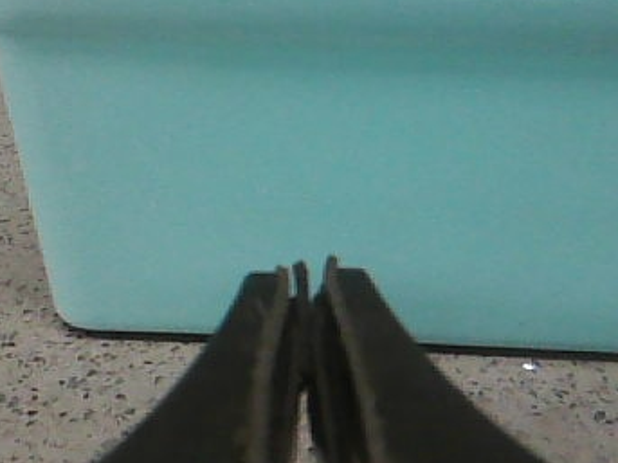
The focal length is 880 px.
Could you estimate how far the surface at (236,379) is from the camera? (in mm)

Somewhere near 91 mm.

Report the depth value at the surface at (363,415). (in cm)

Close to 8.5 cm.

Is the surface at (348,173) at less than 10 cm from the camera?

No

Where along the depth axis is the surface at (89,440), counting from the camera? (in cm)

Roughly 21.0 cm from the viewpoint.

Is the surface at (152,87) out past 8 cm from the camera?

Yes

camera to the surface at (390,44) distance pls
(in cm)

Maybe 18.4 cm.

